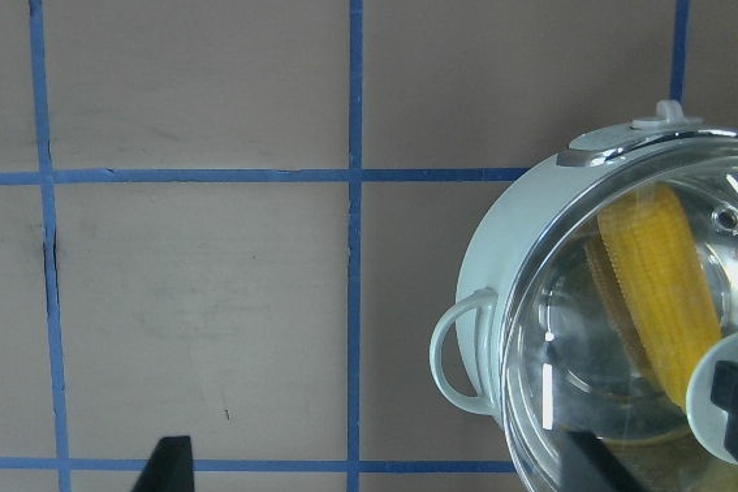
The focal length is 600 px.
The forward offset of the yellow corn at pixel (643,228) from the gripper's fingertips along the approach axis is 8.4 inches.
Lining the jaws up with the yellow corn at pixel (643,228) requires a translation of 7.2 inches to the right and 1.5 inches up.
